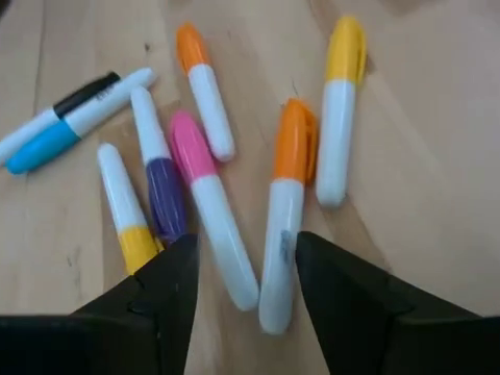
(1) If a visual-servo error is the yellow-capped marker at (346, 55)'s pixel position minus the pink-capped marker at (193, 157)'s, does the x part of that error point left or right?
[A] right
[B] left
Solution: A
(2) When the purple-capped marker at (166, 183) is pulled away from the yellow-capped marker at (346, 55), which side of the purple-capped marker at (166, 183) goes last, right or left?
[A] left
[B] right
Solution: B
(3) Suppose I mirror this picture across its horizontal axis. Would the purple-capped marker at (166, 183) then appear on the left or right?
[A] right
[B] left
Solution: B
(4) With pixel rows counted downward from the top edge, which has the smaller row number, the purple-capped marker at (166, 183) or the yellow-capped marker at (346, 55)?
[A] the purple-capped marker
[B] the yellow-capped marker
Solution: B
